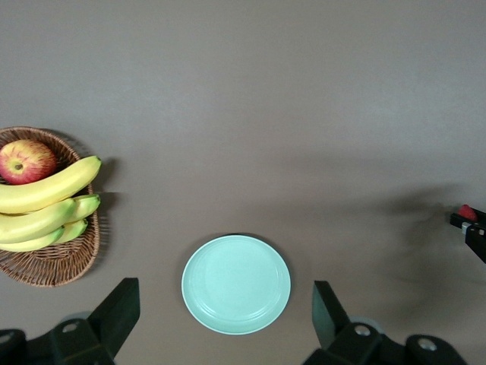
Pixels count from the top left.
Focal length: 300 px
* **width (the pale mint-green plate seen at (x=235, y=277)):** 200 mm
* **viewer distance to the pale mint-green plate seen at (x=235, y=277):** 557 mm
